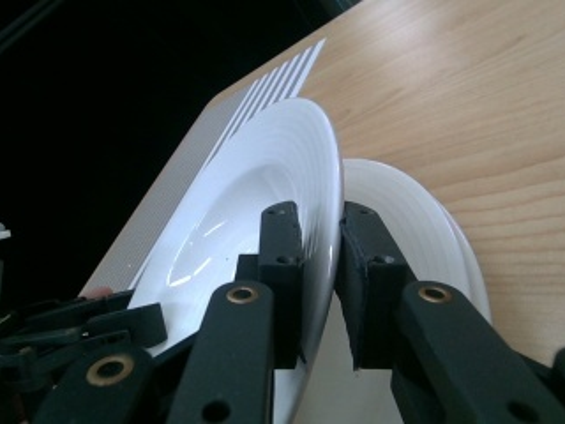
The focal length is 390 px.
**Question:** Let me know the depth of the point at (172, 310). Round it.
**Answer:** Depth: 23 centimeters.

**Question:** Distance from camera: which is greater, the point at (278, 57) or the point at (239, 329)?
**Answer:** the point at (278, 57)

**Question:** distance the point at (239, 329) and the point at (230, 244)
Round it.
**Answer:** Just about 16 centimeters.

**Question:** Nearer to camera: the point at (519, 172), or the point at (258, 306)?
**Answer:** The point at (258, 306) is closest.

